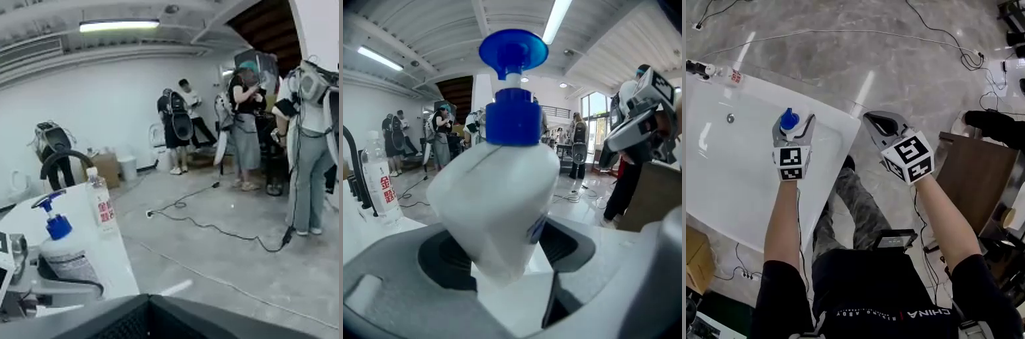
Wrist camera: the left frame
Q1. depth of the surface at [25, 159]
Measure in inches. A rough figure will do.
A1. 120in

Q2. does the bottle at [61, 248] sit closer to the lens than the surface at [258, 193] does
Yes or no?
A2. Yes

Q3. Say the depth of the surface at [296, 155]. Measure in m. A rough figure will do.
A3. 1.21m

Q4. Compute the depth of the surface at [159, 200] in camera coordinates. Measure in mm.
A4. 2291mm

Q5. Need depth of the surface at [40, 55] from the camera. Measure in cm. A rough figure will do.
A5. 258cm

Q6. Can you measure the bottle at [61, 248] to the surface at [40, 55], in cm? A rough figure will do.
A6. 384cm

